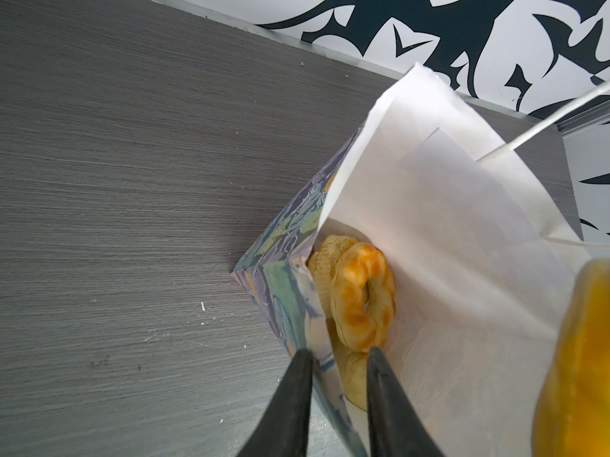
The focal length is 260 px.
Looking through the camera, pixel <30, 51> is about 0.300 m away.
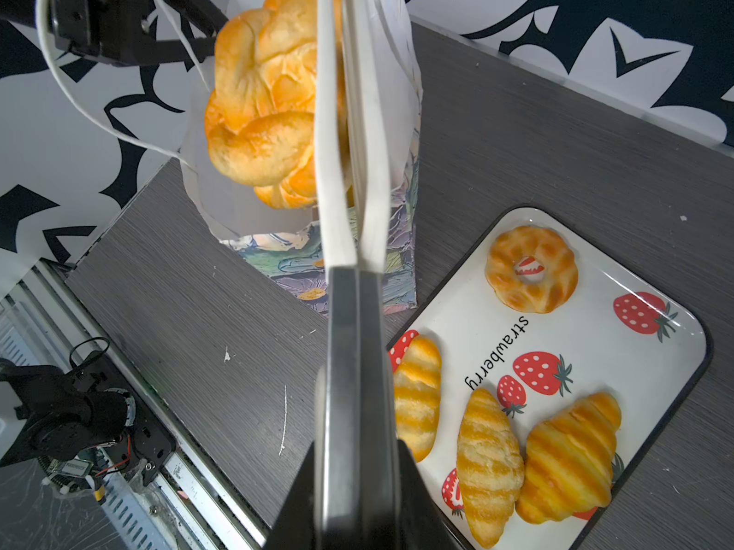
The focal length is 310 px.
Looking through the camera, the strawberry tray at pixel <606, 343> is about 0.371 m away.
